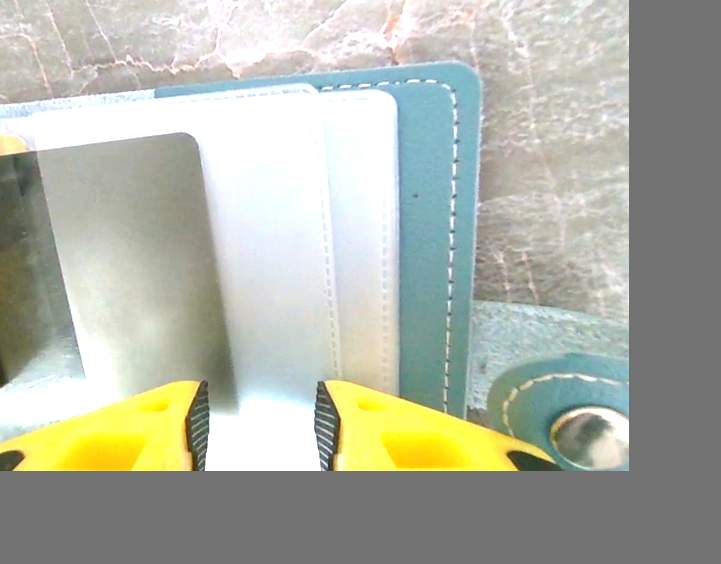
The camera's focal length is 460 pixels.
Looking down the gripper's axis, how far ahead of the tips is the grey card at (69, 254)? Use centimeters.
Looking down the gripper's axis, the fingertips are behind the grey card at (69, 254) by 1.3 centimetres.
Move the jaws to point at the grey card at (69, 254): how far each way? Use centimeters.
Before approaching the grey card at (69, 254), the arm must first move 3.9 centimetres to the left and 2.7 centimetres up.
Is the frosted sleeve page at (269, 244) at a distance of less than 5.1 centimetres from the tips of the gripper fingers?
Yes.
